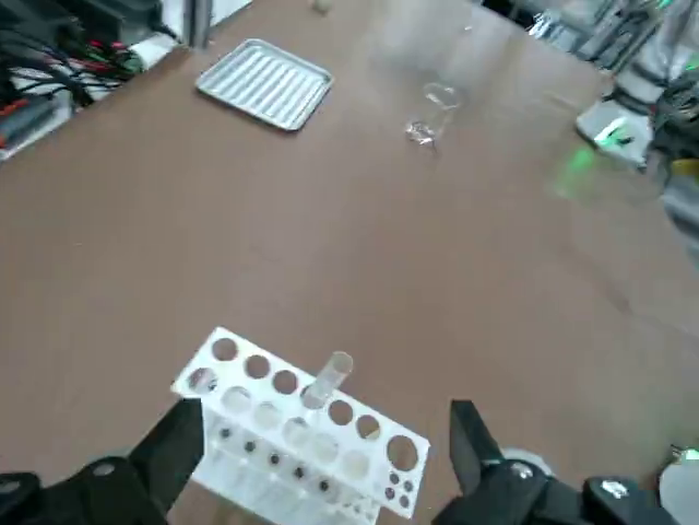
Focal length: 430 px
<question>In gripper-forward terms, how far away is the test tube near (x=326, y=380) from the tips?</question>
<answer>Approximately 0.177 m</answer>
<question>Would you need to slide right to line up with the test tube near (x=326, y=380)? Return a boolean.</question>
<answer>False</answer>
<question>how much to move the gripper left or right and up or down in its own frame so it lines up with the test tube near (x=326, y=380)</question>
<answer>Left: 0.015 m and down: 0.062 m</answer>
